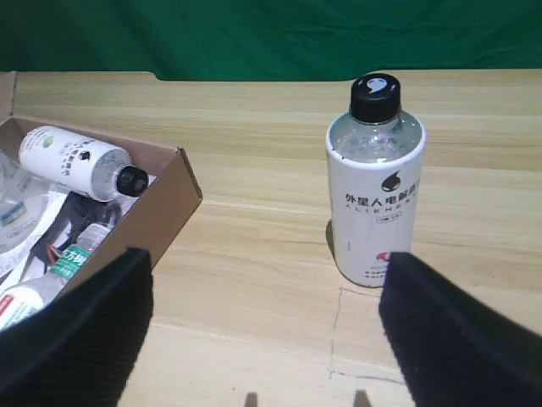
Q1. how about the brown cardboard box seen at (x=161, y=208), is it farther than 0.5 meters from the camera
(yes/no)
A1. no

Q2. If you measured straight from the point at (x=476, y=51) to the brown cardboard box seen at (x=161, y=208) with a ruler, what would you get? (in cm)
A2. 59.9 centimeters

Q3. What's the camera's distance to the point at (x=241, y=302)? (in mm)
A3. 380 millimeters

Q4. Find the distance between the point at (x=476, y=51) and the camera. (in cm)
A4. 70.9 centimeters

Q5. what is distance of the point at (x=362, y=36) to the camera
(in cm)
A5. 75.1 centimeters

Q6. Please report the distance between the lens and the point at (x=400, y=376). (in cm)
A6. 31.4 centimeters

